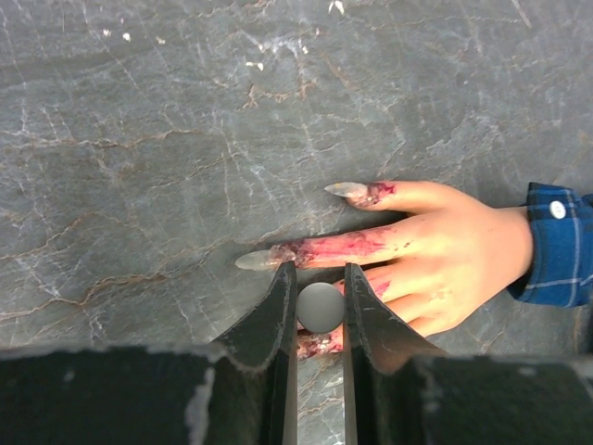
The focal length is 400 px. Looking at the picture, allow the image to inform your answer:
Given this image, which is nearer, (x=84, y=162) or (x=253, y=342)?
(x=253, y=342)

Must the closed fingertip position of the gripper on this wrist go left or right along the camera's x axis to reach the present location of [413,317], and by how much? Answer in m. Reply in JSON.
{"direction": "right", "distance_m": 0.052}

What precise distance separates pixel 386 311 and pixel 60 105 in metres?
0.140

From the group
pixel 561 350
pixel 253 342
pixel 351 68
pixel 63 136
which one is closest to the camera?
pixel 253 342

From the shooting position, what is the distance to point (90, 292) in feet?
0.508

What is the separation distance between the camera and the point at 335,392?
0.209 meters

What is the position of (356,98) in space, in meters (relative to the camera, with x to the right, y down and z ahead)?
(0.036, -0.073, 0.234)

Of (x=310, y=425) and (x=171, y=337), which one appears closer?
(x=171, y=337)

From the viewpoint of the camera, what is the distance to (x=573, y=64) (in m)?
0.406

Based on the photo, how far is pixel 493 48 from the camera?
1.052 feet

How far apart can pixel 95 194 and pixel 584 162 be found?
45.7 cm

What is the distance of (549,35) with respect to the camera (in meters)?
0.382

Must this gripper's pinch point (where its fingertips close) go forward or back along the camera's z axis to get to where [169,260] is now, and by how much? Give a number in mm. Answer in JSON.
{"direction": "forward", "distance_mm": 22}

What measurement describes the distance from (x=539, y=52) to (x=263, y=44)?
309 millimetres

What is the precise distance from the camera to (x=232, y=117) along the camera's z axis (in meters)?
0.191

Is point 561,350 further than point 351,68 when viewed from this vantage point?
Yes

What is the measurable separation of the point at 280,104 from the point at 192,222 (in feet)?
0.249

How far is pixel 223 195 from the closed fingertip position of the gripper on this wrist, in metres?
0.065

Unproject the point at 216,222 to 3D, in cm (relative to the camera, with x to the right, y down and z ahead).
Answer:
(-3.5, 0.0, 18.3)

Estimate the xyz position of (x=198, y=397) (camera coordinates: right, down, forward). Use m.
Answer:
(-0.008, 0.015, 0.036)

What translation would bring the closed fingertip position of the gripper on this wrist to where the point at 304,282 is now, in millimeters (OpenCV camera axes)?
(-6, 11, 54)

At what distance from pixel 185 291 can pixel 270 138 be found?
0.083 m

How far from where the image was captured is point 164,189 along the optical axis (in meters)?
0.172

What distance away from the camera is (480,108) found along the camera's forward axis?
303 millimetres

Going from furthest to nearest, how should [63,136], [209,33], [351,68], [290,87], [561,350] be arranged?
[561,350], [351,68], [290,87], [209,33], [63,136]

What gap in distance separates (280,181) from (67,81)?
9.6cm

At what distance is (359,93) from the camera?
0.235 m
